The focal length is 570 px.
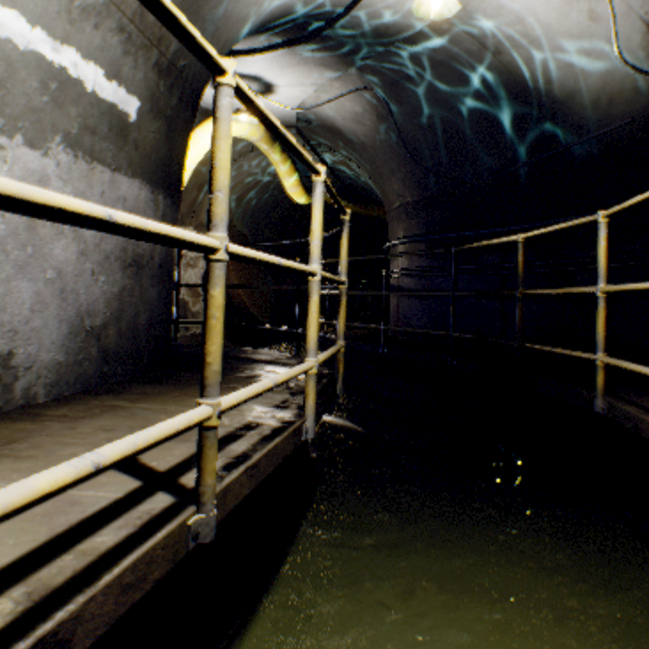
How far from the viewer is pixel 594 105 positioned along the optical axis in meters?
5.56

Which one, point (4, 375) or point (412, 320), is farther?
point (412, 320)

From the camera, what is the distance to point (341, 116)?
29.7 feet

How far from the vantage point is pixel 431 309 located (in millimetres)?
8675

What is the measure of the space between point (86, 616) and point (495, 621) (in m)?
2.37

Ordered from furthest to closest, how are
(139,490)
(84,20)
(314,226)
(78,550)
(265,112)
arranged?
(84,20) > (314,226) > (265,112) > (139,490) > (78,550)

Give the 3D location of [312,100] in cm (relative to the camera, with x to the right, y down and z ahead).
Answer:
(-17, -366, 895)

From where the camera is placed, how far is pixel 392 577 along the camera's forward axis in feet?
11.0

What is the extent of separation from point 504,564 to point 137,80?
3831mm

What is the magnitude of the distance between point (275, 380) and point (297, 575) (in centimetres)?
141

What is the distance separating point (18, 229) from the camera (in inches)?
111

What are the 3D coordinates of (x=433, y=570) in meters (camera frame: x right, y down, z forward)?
(0.66, 1.44, 3.45)

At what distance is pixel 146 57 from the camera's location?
3.70 m

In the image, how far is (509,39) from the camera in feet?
19.3

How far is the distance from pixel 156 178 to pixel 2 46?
160 centimetres

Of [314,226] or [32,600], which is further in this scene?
[314,226]

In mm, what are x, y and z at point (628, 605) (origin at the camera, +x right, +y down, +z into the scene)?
(1636, 1489, 3056)

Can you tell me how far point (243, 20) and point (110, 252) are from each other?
8.33ft

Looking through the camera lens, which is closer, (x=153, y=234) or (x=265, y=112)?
(x=153, y=234)

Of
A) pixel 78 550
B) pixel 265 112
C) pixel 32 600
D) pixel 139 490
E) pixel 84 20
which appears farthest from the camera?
pixel 84 20

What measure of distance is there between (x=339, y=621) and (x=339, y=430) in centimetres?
416

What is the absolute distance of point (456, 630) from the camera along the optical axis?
2834mm

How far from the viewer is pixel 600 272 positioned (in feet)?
12.1
